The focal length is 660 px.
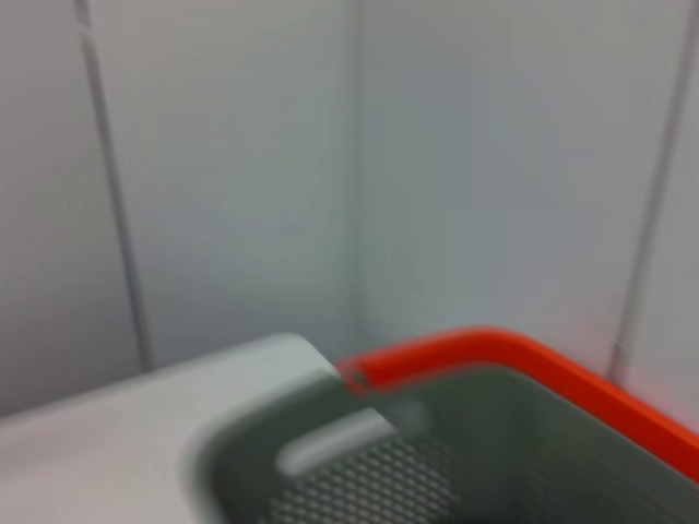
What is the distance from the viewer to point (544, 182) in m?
0.508

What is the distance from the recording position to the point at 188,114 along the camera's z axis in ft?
2.338

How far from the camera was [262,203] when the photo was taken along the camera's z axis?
79.5 cm

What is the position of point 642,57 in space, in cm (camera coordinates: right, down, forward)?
(17.8, -13.0, 41.5)

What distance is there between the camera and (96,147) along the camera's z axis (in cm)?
69.1

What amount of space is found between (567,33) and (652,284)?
0.183 meters

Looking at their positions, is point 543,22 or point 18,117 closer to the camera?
point 543,22

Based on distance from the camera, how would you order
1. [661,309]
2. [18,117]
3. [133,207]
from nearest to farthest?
1. [661,309]
2. [18,117]
3. [133,207]

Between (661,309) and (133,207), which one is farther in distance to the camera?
(133,207)

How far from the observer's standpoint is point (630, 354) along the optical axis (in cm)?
45.5

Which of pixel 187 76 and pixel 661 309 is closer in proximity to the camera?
pixel 661 309

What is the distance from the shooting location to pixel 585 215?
0.479 metres

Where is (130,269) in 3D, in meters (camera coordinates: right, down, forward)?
(-0.263, 0.004, 0.776)

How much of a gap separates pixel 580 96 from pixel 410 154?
24.9cm

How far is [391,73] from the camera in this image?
0.691m

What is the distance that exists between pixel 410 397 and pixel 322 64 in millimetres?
450

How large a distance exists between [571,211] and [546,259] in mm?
50

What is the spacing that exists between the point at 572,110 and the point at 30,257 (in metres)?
0.567

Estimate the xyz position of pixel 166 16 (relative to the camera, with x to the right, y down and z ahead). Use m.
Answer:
(-0.187, -0.247, 0.661)

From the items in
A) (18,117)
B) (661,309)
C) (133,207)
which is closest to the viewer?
(661,309)

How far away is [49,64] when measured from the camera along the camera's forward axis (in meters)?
0.632

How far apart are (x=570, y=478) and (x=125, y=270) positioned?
53.6 cm

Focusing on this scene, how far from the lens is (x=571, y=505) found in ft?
1.569
